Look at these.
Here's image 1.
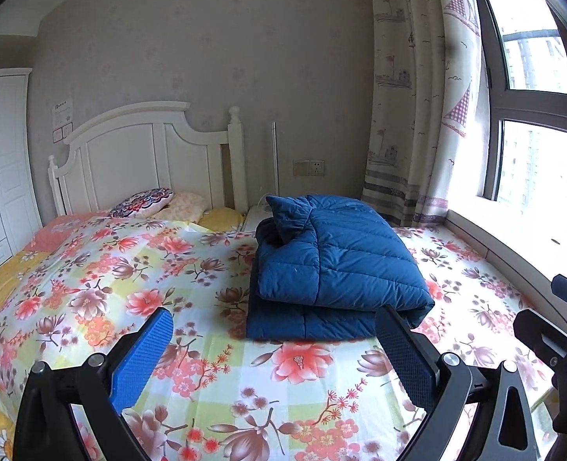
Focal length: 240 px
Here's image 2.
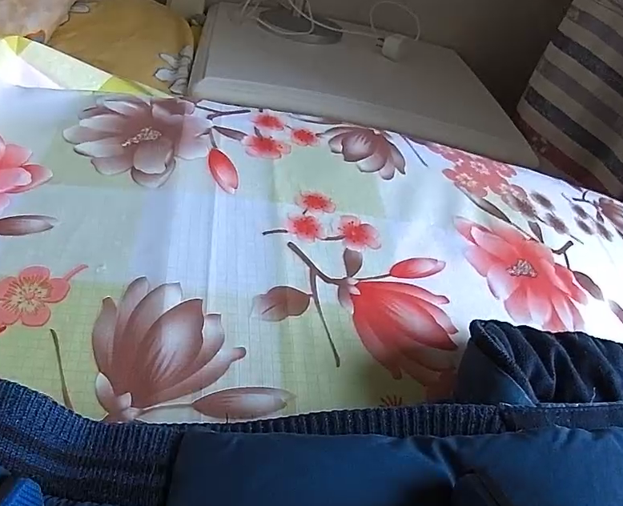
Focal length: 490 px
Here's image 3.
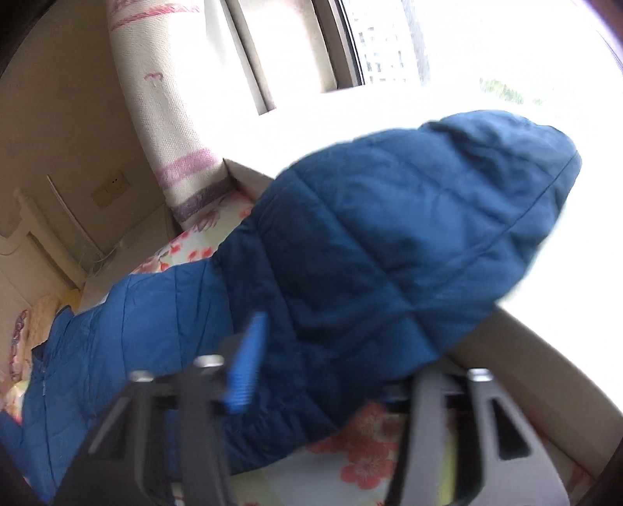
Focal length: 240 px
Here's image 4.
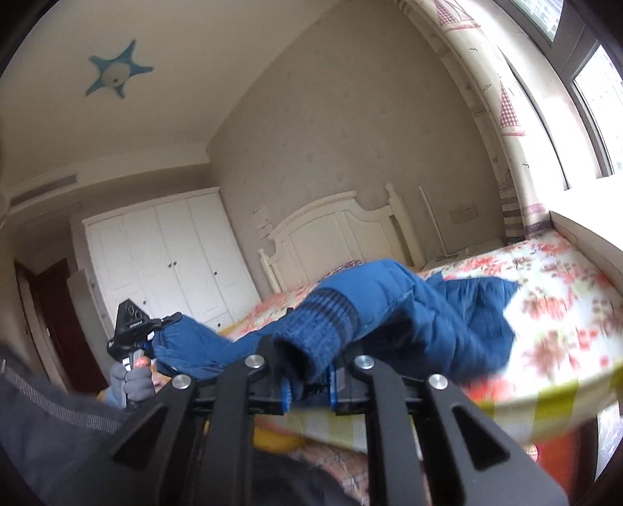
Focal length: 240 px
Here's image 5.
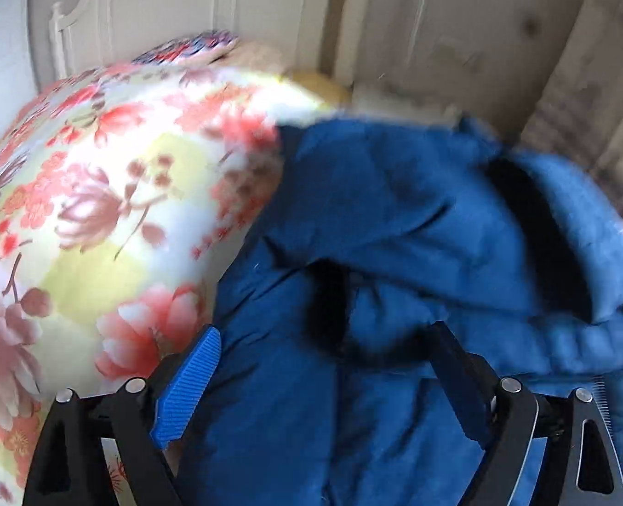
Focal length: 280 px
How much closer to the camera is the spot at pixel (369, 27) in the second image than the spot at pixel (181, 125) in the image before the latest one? 124.8 cm.
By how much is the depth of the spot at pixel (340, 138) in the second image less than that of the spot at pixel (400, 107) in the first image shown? 57.2 cm.
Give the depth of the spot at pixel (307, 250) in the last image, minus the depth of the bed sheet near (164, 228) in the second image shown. -8.2 cm.
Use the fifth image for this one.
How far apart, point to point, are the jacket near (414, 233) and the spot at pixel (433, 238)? ~0.8 cm.
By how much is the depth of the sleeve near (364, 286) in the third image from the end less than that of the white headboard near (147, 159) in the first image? 111.3 cm.
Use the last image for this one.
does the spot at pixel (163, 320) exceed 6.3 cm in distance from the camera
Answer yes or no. Yes.
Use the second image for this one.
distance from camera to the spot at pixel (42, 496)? ~9.4 cm.
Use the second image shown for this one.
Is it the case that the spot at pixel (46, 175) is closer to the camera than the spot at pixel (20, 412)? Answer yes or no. No.
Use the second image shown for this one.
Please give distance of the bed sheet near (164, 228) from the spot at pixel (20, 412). ~10.9 cm.
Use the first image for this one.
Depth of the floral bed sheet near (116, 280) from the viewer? ~38.0 cm.
